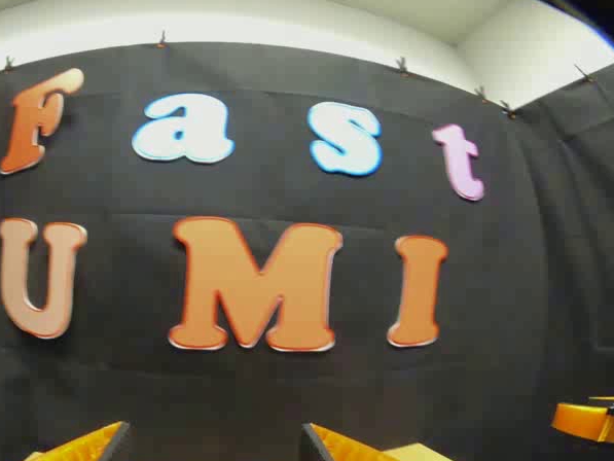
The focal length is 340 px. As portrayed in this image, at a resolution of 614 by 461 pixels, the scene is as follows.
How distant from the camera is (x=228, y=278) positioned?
68.6 cm

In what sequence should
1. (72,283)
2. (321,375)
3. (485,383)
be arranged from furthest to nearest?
(485,383), (321,375), (72,283)

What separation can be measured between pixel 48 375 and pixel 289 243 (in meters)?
0.723

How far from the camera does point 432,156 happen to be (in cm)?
89.7

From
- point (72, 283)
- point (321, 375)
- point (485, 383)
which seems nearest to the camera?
point (72, 283)

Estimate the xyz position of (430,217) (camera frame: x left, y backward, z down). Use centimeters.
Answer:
(-34.3, -86.8, -5.1)

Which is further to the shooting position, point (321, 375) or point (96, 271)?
point (321, 375)

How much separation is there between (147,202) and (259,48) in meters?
0.603

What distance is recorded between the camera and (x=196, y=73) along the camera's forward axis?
0.775 metres

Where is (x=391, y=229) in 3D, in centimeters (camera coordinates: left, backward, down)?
(-21.8, -82.9, -0.8)

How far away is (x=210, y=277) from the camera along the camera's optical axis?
26.59 inches

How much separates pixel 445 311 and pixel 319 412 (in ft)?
1.504

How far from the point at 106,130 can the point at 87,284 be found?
44.1 cm

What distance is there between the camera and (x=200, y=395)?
65.0 cm

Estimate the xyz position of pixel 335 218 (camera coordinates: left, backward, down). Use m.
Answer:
(-0.069, -0.784, -0.033)

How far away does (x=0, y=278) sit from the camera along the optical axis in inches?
22.51

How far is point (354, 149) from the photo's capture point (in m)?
0.817

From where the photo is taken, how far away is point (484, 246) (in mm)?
904

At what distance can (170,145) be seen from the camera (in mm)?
705

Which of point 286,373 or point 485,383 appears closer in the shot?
point 286,373

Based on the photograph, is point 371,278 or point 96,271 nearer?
point 96,271

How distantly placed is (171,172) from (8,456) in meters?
1.057

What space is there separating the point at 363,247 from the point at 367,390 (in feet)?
1.341
